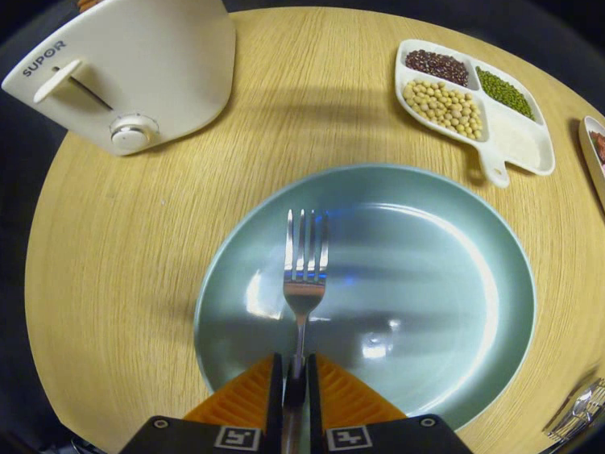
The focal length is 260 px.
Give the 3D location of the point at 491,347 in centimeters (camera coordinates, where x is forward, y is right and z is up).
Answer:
(12.3, 12.6, -8.7)

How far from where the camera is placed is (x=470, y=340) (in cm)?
12.9

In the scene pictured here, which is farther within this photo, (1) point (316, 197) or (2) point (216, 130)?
(2) point (216, 130)

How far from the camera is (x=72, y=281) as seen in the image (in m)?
0.166

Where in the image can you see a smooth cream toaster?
(137,64)

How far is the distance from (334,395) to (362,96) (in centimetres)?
23.2

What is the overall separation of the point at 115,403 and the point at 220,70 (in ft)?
1.079

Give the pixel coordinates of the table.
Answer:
[122, 272]

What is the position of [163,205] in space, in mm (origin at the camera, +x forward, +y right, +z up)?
(176, -102, 21)

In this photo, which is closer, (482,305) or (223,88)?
(482,305)

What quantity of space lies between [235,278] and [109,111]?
14.4 centimetres

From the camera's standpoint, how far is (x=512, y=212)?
157 millimetres

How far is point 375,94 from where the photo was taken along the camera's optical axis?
191 millimetres

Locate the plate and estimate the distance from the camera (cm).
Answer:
(468,272), 14.0 cm

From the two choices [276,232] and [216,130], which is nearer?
[276,232]

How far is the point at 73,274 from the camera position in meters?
0.168

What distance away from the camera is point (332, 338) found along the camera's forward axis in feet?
0.462

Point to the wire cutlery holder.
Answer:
[584, 411]

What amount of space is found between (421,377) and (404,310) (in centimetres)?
5.5

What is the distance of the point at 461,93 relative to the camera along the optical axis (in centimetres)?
17.0

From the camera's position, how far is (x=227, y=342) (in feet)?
0.440

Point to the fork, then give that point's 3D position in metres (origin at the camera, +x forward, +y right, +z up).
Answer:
(302,272), at (0.146, 0.000, -0.029)
